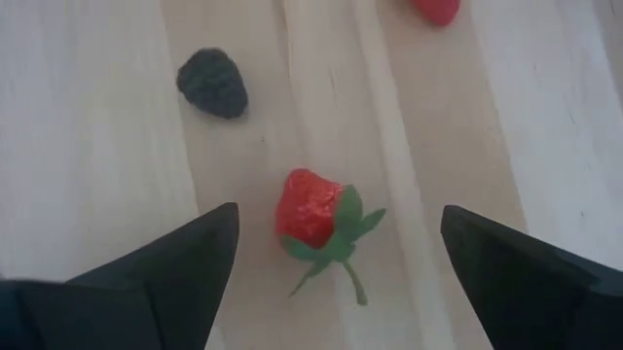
The real-world width of the dark berry is close to 2.9 cm.
The estimated depth of the dark berry from the camera is 12.5 cm.
